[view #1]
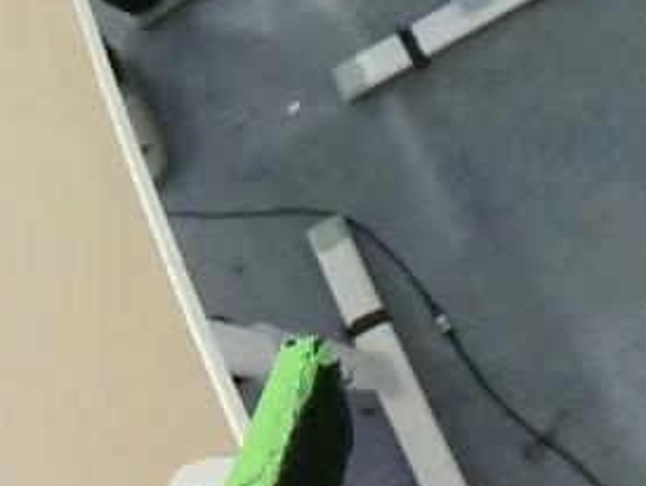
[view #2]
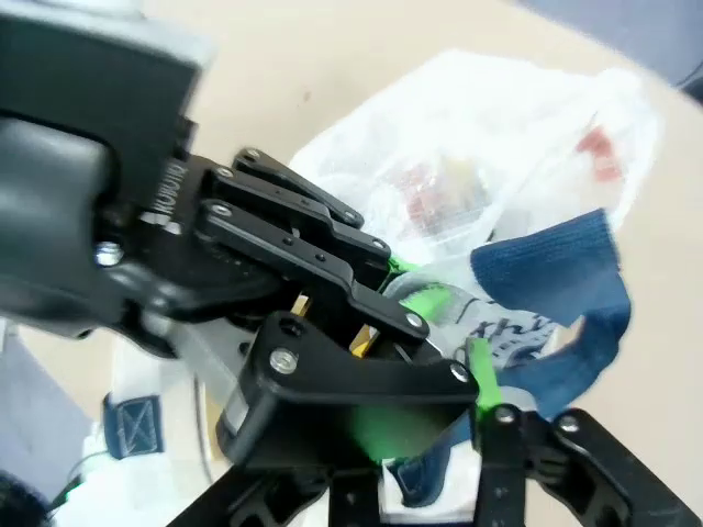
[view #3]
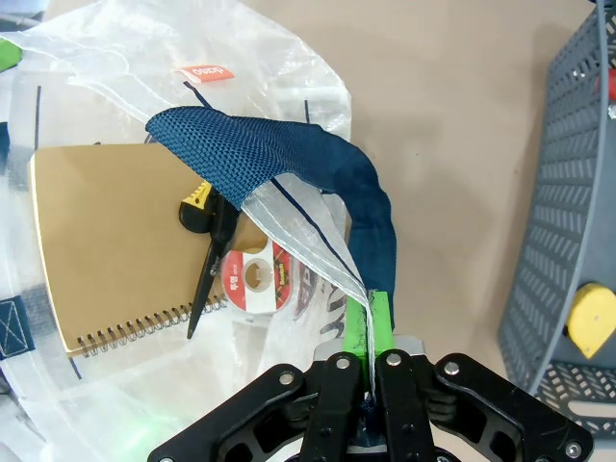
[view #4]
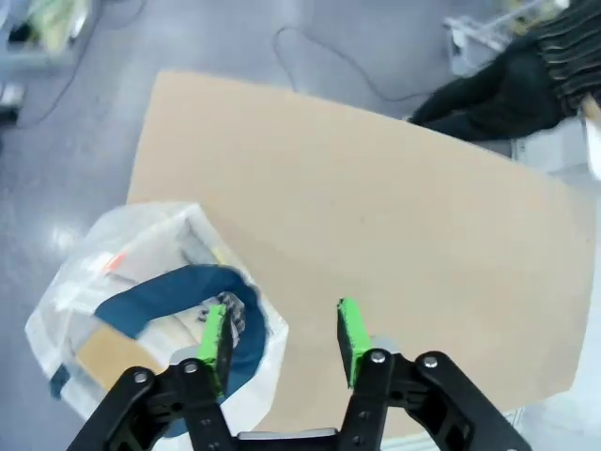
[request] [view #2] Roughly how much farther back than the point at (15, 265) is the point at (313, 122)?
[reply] ~0.25 metres
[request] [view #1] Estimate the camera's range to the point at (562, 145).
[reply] ~1.24 metres
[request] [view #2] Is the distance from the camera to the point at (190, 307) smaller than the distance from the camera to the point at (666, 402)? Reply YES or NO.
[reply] YES
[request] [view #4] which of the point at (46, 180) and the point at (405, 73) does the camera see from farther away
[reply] the point at (405, 73)
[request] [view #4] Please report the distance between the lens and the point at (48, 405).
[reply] ~1.17 metres
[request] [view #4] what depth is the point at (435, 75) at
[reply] ~1.65 metres
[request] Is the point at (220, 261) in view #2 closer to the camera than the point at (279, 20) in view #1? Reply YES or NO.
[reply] YES
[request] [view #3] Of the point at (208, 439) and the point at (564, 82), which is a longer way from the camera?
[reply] the point at (564, 82)
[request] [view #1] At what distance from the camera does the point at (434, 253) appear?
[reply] ~1.27 metres
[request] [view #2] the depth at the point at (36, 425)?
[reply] ~1.38 metres
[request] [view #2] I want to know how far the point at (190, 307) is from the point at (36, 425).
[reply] ~2.03 metres
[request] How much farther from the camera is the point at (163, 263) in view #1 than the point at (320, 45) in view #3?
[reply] 0.16 metres
